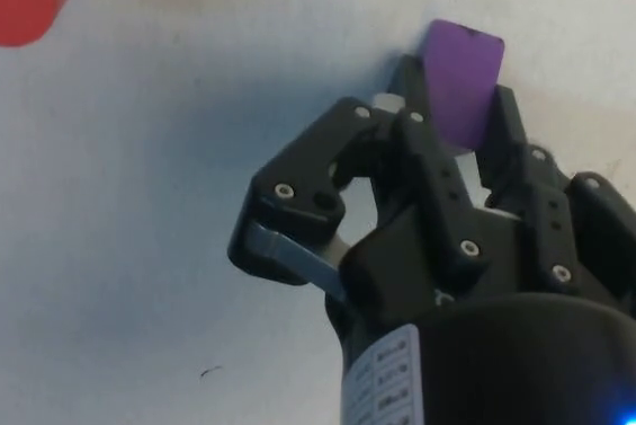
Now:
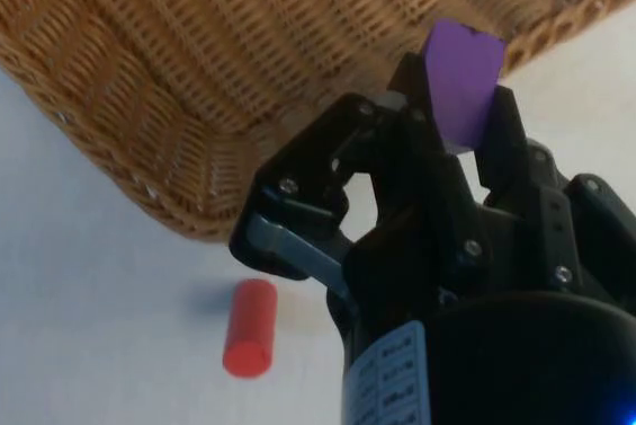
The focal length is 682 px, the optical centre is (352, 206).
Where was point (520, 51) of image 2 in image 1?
out of view
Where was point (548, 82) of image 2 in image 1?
out of view
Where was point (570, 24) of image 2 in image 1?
out of view
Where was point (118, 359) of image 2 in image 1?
out of view
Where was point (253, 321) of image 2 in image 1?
out of view
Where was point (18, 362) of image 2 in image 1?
out of view
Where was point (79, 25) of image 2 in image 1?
out of view
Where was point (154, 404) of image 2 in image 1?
out of view
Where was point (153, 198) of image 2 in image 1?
out of view
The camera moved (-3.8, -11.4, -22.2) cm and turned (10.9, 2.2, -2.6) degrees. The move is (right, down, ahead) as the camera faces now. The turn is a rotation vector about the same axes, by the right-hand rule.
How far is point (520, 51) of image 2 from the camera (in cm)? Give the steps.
Same point in image 1: out of view, so can't triangulate
Depth ≈ 30.2 cm
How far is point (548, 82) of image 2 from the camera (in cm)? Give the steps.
Same point in image 1: out of view, so can't triangulate
Depth ≈ 38.4 cm
